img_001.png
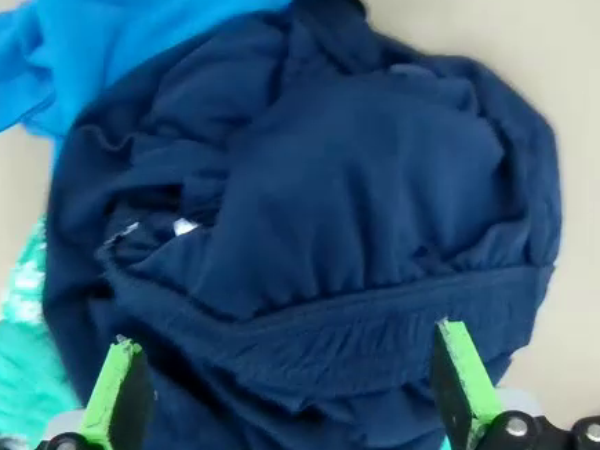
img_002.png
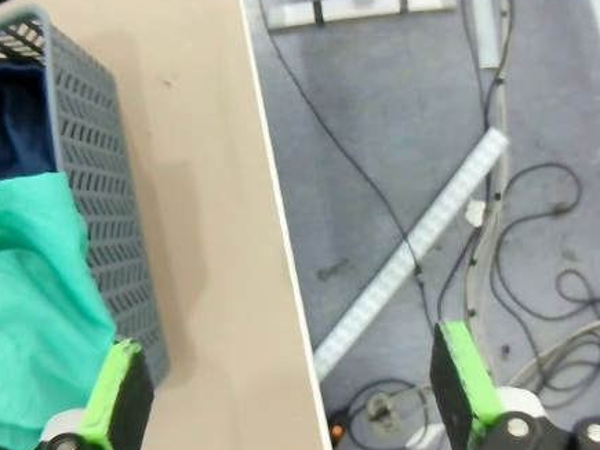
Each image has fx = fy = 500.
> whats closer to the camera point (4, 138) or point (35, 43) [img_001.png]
point (35, 43)
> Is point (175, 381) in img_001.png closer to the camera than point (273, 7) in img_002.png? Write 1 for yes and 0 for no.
1
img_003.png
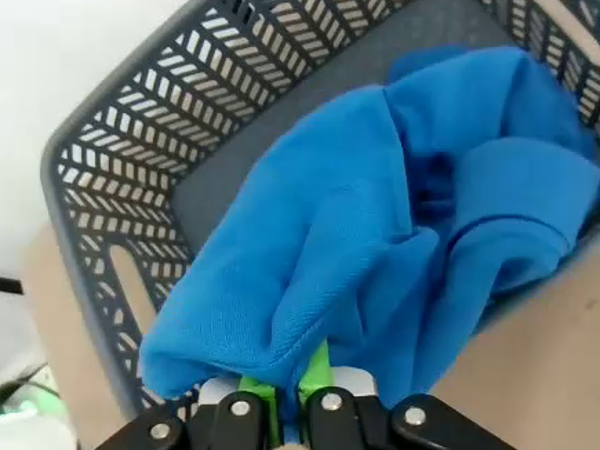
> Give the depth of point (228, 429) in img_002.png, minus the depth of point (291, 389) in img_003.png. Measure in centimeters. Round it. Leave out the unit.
28
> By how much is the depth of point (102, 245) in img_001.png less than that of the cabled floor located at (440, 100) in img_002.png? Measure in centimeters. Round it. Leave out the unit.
106
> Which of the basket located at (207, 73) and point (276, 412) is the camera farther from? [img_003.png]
basket located at (207, 73)
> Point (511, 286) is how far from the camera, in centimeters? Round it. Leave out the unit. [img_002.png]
125
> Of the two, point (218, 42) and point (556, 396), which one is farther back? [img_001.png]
point (556, 396)
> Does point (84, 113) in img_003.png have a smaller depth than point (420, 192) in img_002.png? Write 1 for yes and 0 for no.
1
